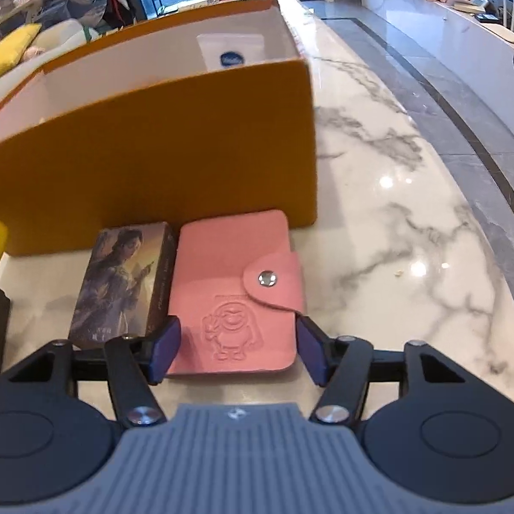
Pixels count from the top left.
Prompt: Can you estimate how wide the pink wallet actually is?
Options: 7.6 centimeters | 14.0 centimeters
Response: 7.6 centimeters

Prompt: Find the depth of the picture card box.
Options: 10.2 centimeters | 5.5 centimeters | 19.1 centimeters
Response: 19.1 centimeters

